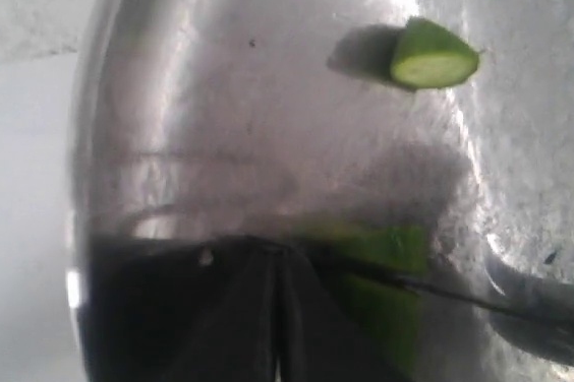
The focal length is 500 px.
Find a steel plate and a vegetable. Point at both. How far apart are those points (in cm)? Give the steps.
Steel plate: at (230, 112), depth ≈ 12.0 cm
Vegetable: at (432, 58), depth ≈ 13.0 cm
Offset across the image ≈ 5.3 cm
Depth offset = 13.0 − 12.0 = 1.0 cm
Straight-line distance = √(offset across the image² + depth offset²) = √(5.3² + 1.0²) = 5.4 cm
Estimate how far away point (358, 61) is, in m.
0.138
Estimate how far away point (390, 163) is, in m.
0.143
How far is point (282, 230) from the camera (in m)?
0.125
